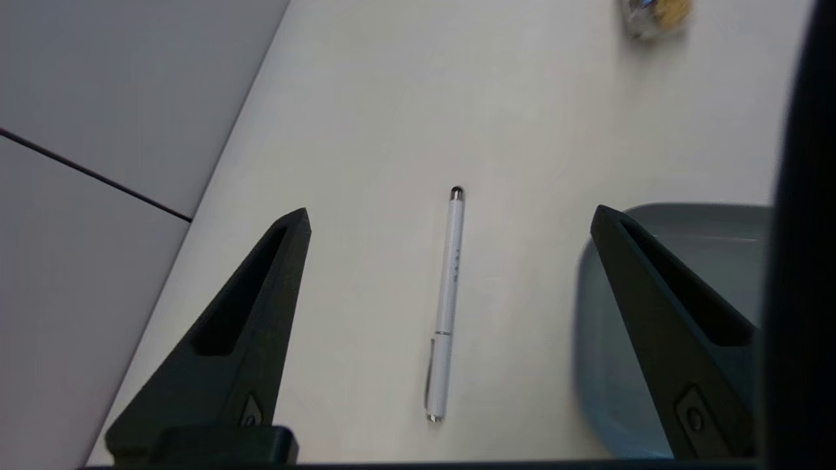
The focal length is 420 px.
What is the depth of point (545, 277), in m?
0.24
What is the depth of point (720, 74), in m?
0.26
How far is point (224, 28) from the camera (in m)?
0.31
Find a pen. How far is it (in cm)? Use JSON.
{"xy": [445, 302], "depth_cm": 25.3}
